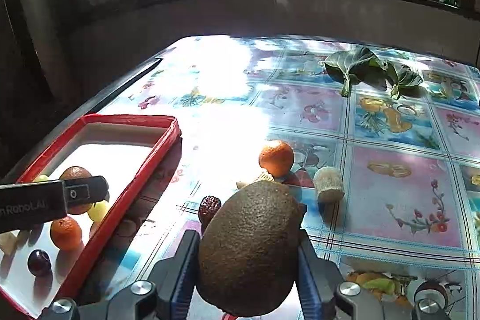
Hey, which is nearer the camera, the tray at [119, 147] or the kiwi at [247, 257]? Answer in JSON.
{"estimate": "kiwi"}
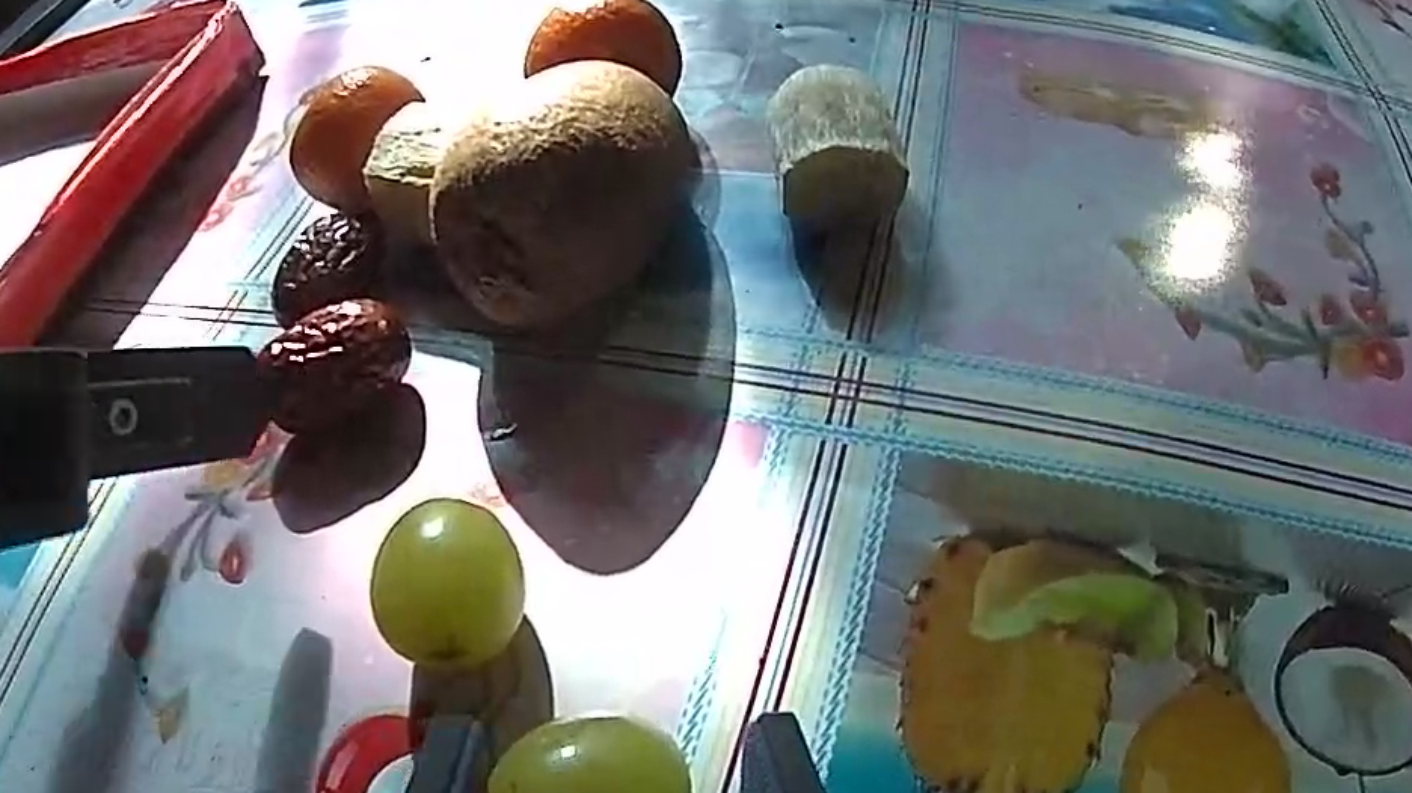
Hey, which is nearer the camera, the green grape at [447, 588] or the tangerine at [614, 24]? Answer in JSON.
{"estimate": "green grape"}
